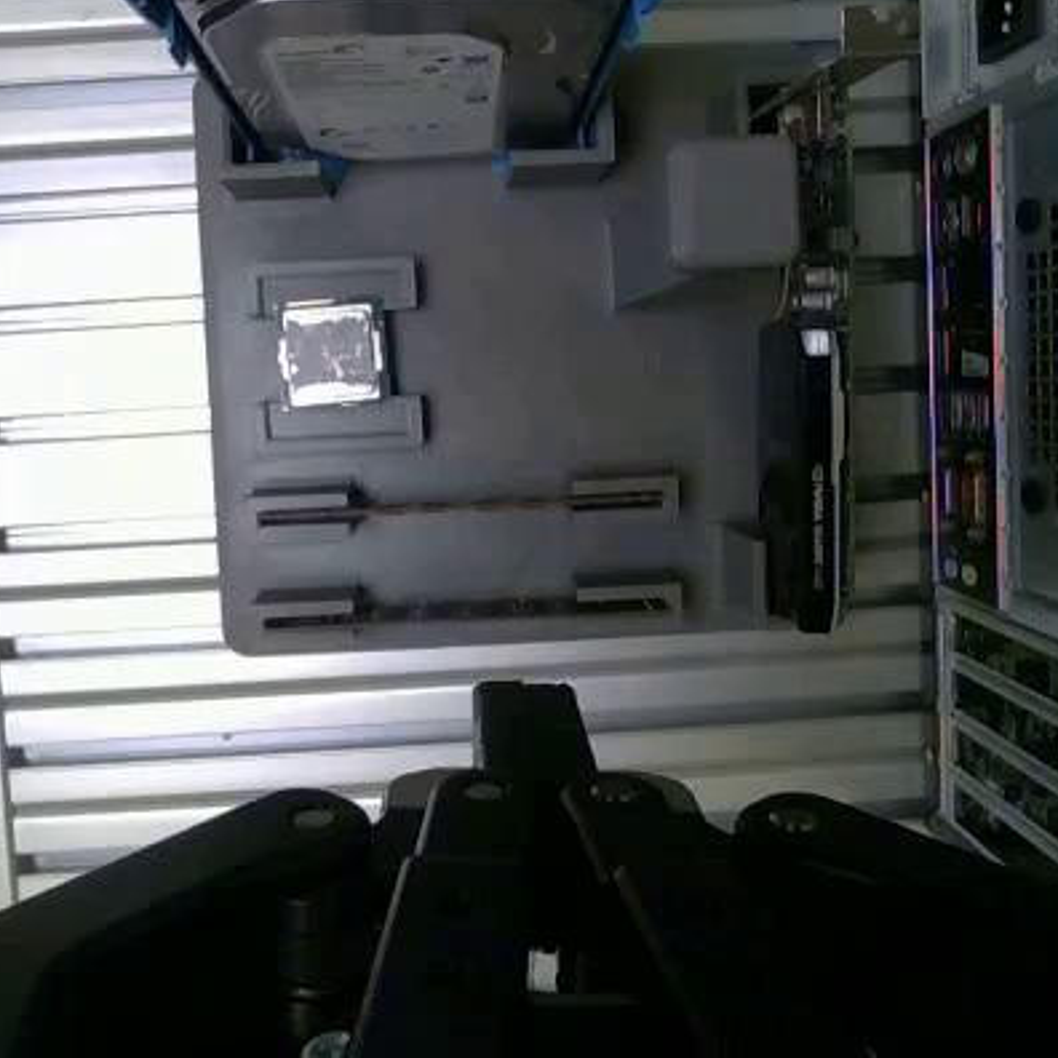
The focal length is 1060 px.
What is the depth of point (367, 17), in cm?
23.6
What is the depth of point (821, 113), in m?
0.293
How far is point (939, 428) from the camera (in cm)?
36.2
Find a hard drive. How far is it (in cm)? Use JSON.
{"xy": [399, 28], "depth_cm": 24.2}
